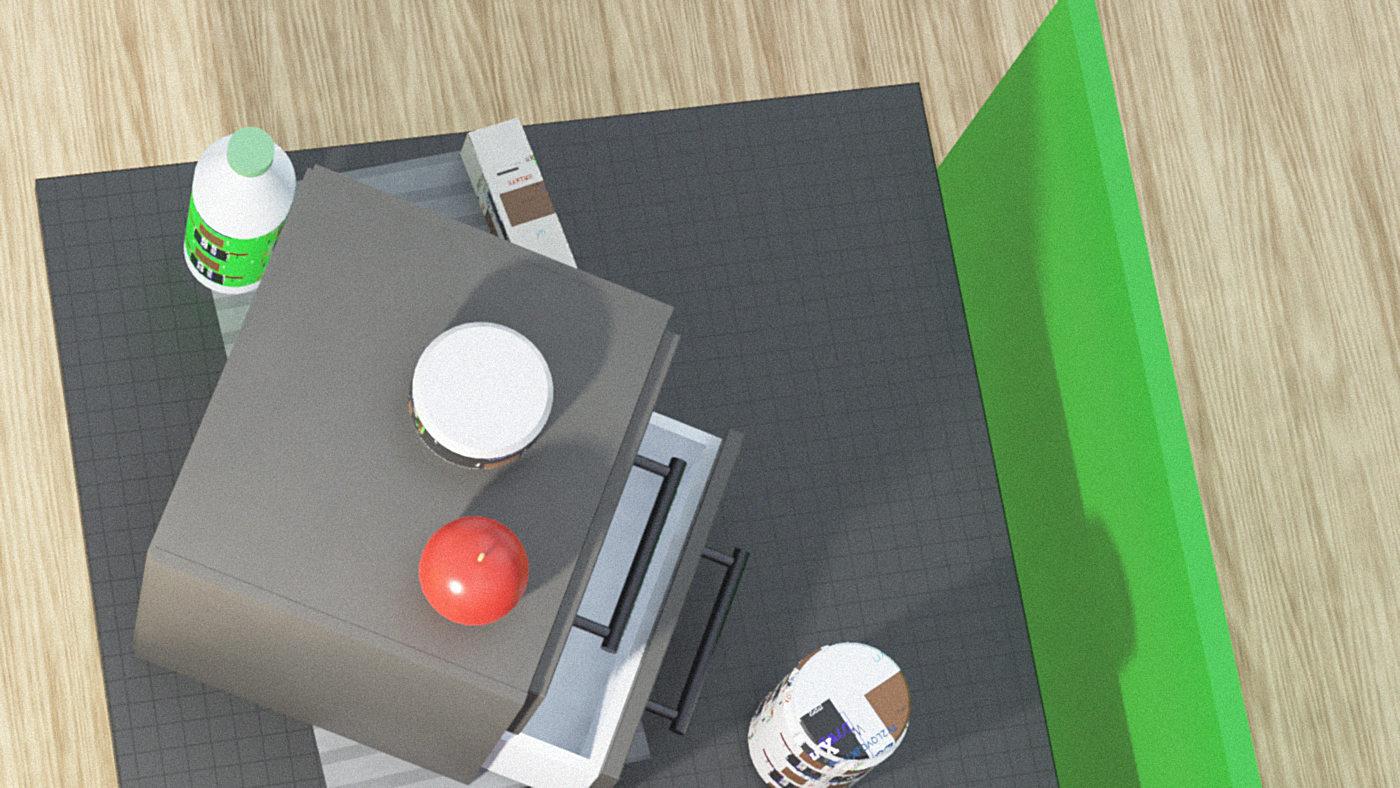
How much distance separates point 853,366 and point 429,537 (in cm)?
47.6

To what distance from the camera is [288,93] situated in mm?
3310

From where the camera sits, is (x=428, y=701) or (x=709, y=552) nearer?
(x=428, y=701)

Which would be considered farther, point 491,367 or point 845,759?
point 845,759

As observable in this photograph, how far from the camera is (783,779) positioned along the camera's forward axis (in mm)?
2557

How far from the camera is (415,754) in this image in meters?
2.527

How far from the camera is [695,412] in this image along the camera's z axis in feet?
8.724

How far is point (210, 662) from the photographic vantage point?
2.484m

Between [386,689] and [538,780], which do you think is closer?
[386,689]

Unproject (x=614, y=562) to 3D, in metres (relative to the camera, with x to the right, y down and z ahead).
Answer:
(-0.058, 0.115, 2.609)

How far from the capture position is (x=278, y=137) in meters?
3.297

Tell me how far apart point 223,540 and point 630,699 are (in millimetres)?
313

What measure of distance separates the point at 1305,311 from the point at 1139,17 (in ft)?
1.007

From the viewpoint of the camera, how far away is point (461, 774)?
2535 millimetres

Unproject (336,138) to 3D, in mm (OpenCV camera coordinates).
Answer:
(-314, -220, 3306)

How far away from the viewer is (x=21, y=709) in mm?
3127

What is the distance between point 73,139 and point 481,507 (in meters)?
1.064
